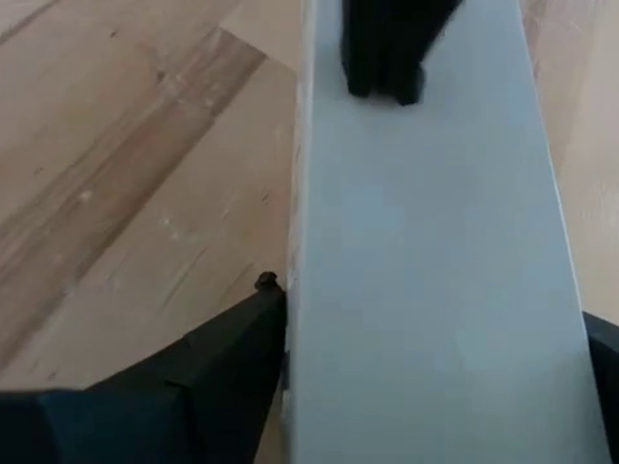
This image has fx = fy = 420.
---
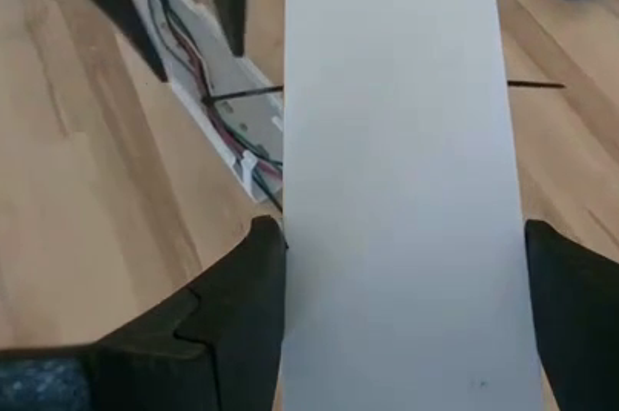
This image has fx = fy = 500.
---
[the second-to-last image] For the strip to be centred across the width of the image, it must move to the left.
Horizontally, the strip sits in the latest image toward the right.
